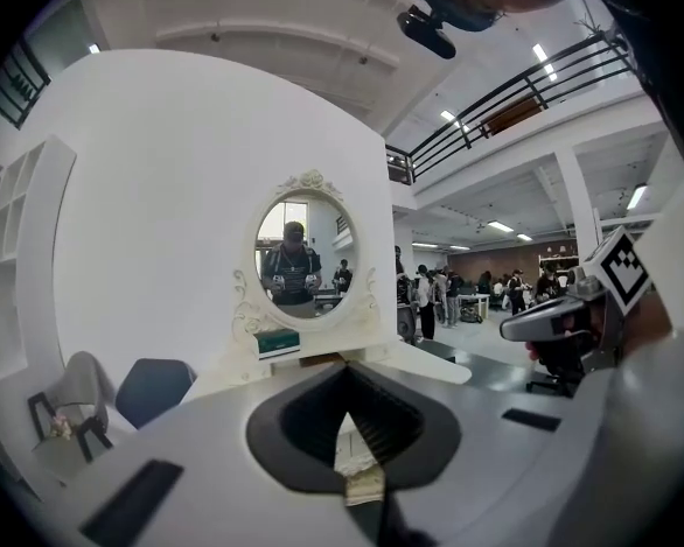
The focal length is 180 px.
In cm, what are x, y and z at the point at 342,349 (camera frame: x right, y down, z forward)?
(0.2, 30.4, 66.9)

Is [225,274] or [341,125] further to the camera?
[341,125]

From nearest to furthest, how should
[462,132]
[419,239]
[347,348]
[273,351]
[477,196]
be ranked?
1. [273,351]
2. [347,348]
3. [462,132]
4. [477,196]
5. [419,239]

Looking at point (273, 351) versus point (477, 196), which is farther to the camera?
point (477, 196)

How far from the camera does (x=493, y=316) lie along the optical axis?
391.7 cm

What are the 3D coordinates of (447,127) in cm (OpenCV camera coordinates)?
(165.3, -232.2, 207.1)

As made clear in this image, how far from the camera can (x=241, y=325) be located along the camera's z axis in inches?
23.63

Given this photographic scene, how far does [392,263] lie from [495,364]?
192.1 centimetres

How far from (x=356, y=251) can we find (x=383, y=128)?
13.764ft

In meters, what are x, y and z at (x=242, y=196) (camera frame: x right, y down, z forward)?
(-0.396, -0.309, 0.618)

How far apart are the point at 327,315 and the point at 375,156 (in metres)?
0.89

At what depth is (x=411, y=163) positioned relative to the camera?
9.286 ft

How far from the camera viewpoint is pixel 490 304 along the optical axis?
4.32 m

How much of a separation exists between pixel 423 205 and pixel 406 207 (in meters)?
0.28

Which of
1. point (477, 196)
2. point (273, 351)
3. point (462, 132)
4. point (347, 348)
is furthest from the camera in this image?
point (477, 196)

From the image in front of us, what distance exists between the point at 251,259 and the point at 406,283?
1.95 metres

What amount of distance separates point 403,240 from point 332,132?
10.887 feet

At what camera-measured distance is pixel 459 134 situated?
2057 mm

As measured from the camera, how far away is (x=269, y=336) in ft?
1.82

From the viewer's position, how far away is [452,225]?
357.9 cm

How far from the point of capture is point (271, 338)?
0.55 metres

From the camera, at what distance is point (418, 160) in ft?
9.54

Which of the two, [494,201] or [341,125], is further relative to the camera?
[494,201]
